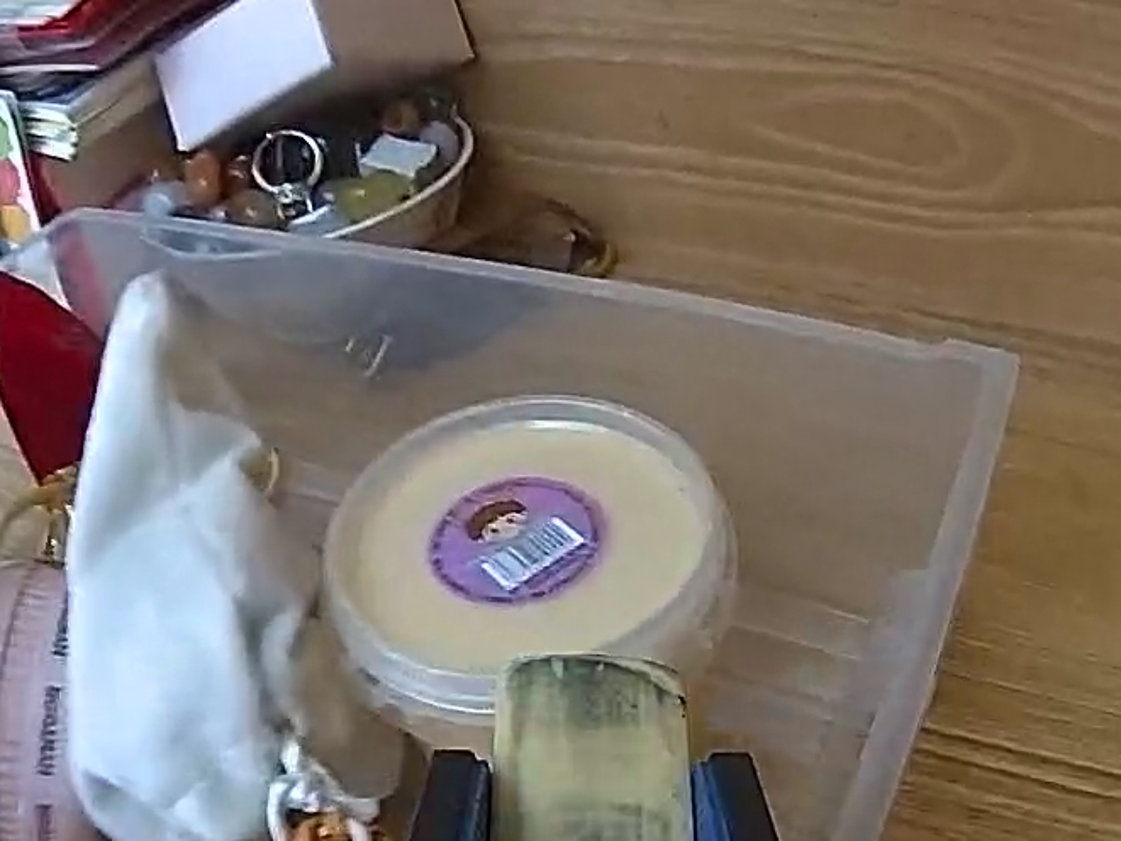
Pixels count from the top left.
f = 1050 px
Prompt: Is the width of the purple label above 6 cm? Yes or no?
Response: No

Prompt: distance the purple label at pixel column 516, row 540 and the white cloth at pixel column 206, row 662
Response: 5.4 cm

